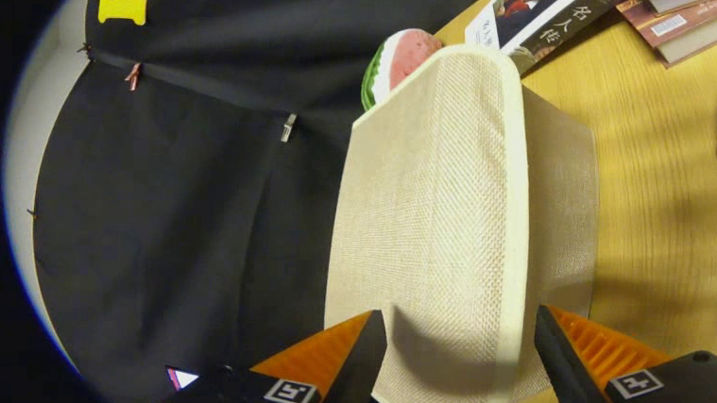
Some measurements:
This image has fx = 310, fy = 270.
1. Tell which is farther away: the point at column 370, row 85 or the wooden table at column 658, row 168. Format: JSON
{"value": "point at column 370, row 85"}
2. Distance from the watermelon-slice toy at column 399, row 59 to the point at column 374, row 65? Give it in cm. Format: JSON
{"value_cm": 6.0}
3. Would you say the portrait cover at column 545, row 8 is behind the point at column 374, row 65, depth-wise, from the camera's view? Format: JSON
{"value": false}
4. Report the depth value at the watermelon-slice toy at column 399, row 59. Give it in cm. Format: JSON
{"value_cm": 50.7}
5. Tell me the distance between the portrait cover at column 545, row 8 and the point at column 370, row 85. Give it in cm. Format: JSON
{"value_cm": 34.9}
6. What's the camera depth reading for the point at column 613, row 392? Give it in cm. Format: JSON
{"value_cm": 4.8}
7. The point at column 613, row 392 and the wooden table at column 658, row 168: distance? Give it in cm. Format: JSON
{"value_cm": 23.3}
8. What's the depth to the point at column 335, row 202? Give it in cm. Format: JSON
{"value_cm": 116.2}
